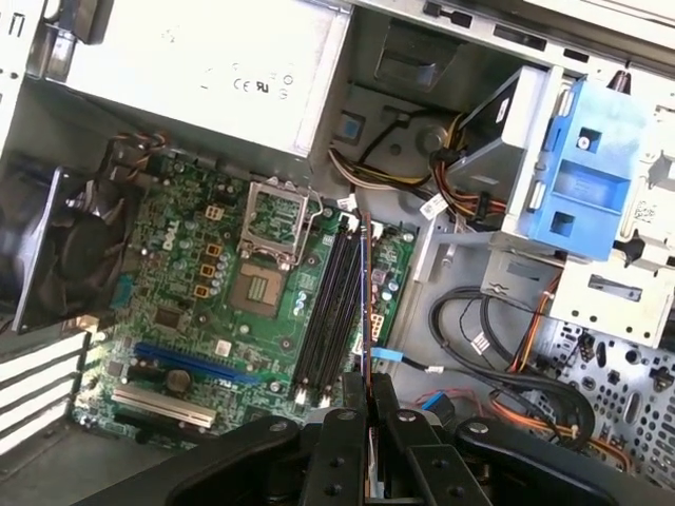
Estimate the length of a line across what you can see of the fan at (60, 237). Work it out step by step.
True span: about 8.9 cm
Edge pixels: (41, 326), (74, 172)
Span in pixels = sqrt((74 - 41)^2 + (326 - 172)^2) = 157 px
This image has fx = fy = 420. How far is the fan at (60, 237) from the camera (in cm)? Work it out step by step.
Depth = focal length * true span / span in pixels = 420 * 8.9 / 157 = 23.8 cm
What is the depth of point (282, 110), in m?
0.212
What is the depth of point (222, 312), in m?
0.358
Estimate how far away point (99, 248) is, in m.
0.273
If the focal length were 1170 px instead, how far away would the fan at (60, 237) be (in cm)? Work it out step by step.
Depth = focal length * true span / span in pixels = 1170 * 8.9 / 157 = 66.3 cm
